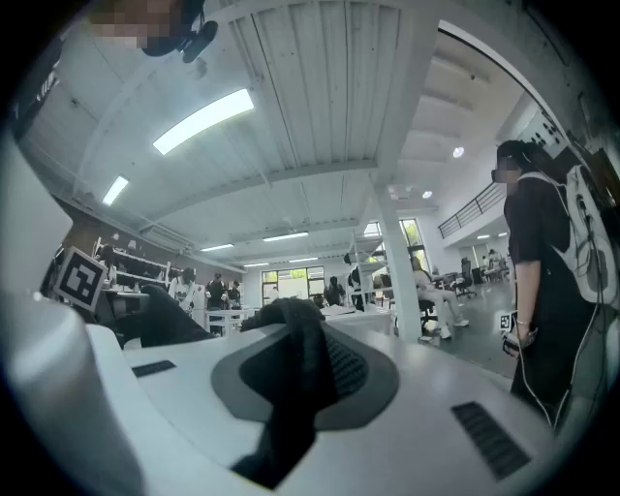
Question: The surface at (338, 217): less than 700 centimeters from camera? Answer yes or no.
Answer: yes

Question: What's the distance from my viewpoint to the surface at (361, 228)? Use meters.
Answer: ~3.822 meters

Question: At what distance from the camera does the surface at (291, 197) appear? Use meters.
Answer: ~2.795 meters

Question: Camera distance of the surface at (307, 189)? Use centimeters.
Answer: ~261.9 centimeters

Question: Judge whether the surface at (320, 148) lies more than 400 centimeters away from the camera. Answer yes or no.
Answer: no

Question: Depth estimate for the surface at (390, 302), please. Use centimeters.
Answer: ~282.7 centimeters

